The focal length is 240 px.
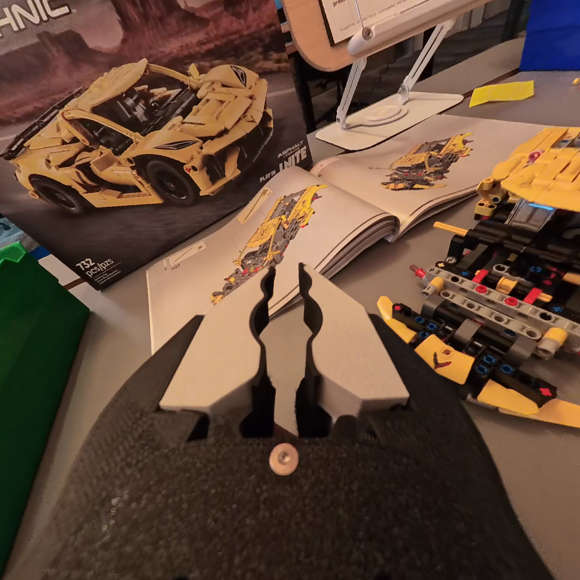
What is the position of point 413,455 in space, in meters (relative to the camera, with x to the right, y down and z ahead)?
(0.027, 0.036, 0.054)

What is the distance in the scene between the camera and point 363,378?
0.232 ft

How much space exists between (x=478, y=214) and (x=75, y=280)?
538 millimetres

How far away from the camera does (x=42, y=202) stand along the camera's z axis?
0.868ft

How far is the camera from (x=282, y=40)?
30.6cm

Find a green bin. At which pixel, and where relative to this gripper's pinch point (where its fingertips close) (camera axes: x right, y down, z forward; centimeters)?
(31, 345), offset (-23.3, 6.4, 6.7)

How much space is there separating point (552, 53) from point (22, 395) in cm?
79.8

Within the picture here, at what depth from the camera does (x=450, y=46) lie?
9.885ft

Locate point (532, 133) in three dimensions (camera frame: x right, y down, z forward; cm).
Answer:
(29.5, -19.0, 29.6)

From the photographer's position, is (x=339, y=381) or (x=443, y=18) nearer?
(x=339, y=381)

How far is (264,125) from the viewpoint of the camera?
34.2 cm

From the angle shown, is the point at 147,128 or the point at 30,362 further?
the point at 147,128

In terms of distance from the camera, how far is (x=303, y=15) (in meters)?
0.286

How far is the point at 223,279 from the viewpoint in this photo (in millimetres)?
278

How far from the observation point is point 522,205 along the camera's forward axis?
0.602 feet

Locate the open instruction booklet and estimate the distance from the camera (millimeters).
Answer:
(314, 219), 252 millimeters

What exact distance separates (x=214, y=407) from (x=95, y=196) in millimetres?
335

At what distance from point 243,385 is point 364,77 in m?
4.136

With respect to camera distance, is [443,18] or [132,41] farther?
[443,18]
